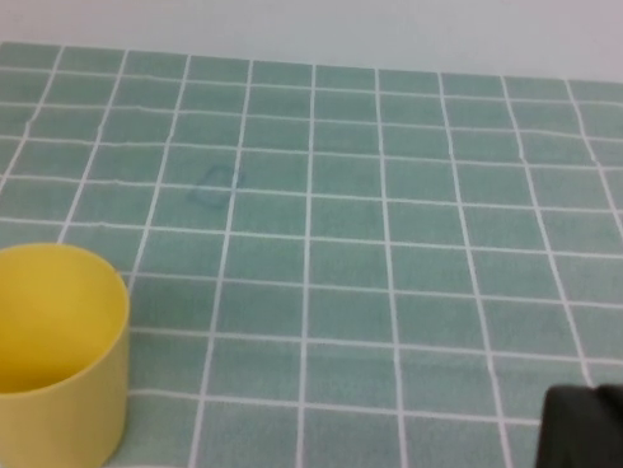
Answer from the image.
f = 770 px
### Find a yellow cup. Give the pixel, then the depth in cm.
column 28, row 359, 35.0cm

